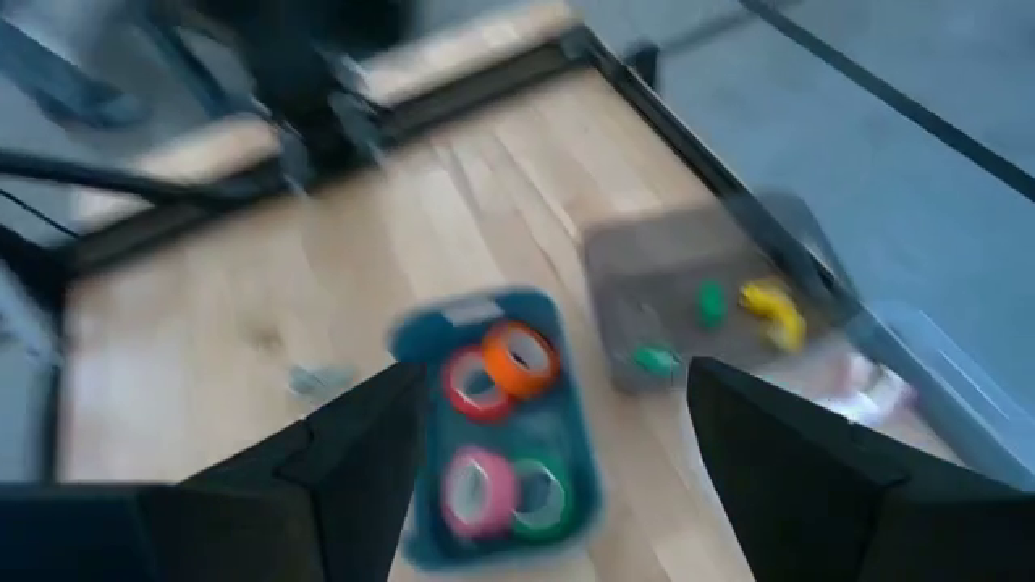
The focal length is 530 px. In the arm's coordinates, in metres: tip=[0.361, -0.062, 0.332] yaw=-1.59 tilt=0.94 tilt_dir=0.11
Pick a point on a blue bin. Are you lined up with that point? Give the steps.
Blue bin: at (544, 425)
Going straight down, the gripper lands at: (603, 558)
Offset right in the image ≈ -0.042 m
Offset up in the image ≈ 0.103 m
Image right, in the arm's axes = (cos(yaw), sin(yaw)) = (cos(-1.59), sin(-1.59)) = (-0.019, -1.000)
Image up, in the arm's axes = (-sin(yaw), cos(yaw)) = (1.000, -0.019)
Move = offset right × image right + offset up × image up = -0.042 × (-0.019, -1.000) + 0.103 × (1.000, -0.019) = (0.104, 0.040) m
New position = tip + move = (0.361, -0.062) + (0.104, 0.040) = (0.465, -0.022) m
Length of the move = √(0.104² + 0.040²) = 0.111 m
Lined up (within 0.02 m)? 0.111 ≥ 0.02, so no
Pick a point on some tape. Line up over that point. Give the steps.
Tape: at (523, 362)
Going straight down, the gripper lands at: (603, 558)
Offset right in the image ≈ -0.055 m
Offset up in the image ≈ 0.148 m
Image right, in the arm's axes = (cos(yaw), sin(yaw)) = (cos(-1.59), sin(-1.59)) = (-0.019, -1.000)
Image up, in the arm's axes = (-sin(yaw), cos(yaw)) = (1.000, -0.019)
Move = offset right × image right + offset up × image up = -0.055 × (-0.019, -1.000) + 0.148 × (1.000, -0.019) = (0.149, 0.052) m
New position = tip + move = (0.361, -0.062) + (0.149, 0.052) = (0.510, -0.010) m
Length of the move = √(0.149² + 0.052²) = 0.158 m
Lined up before moving (within 0.02 m)? 0.158 ≥ 0.02, so no
